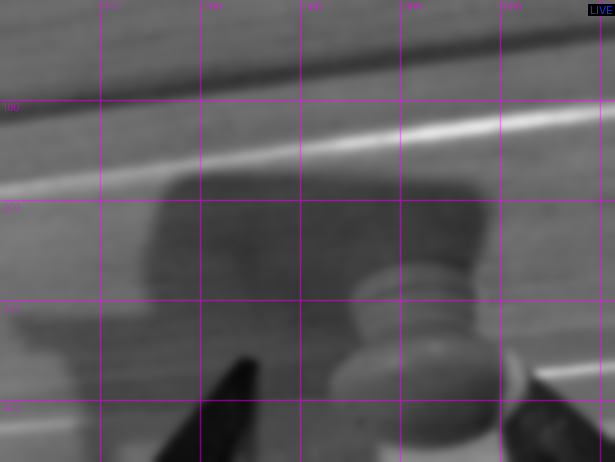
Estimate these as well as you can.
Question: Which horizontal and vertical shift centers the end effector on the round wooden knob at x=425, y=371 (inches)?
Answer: Right 0.2 inches / up 0.7 inches.

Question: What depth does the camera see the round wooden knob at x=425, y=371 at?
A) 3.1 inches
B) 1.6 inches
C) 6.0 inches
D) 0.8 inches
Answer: A) 3.1 inches

